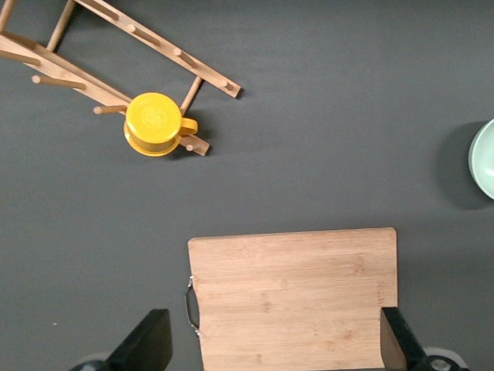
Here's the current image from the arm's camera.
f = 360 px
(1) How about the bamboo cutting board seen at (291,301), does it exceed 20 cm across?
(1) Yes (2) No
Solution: (1)
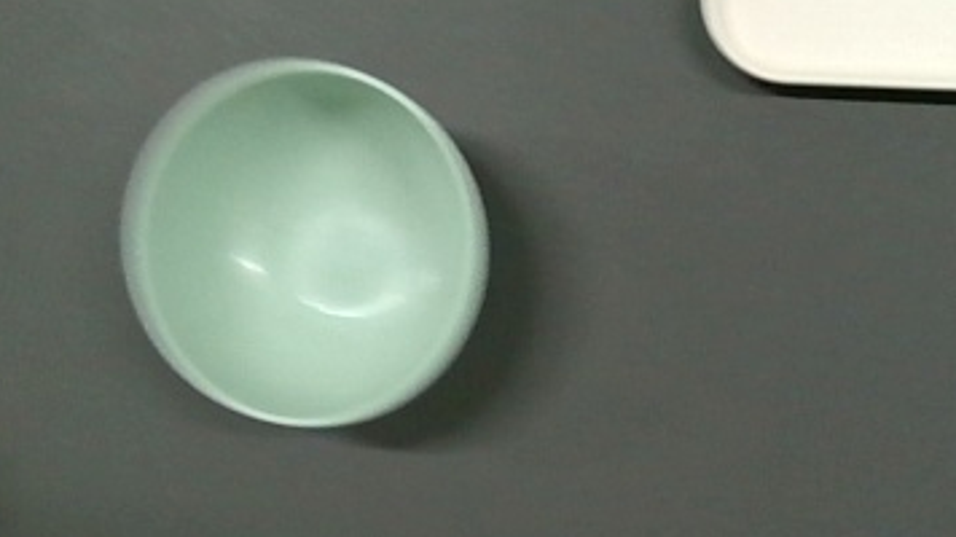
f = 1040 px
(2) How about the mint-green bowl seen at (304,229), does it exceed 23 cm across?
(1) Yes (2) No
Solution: (2)
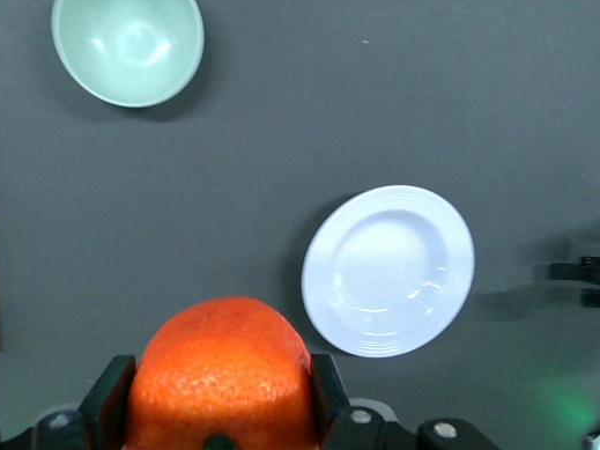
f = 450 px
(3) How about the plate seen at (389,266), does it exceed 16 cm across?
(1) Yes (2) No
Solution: (1)
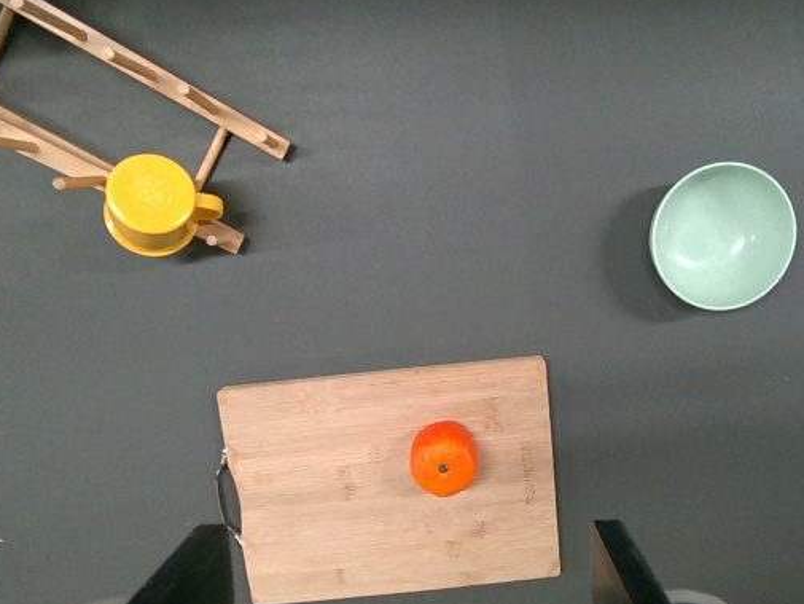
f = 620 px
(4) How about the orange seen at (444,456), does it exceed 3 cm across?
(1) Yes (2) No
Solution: (1)
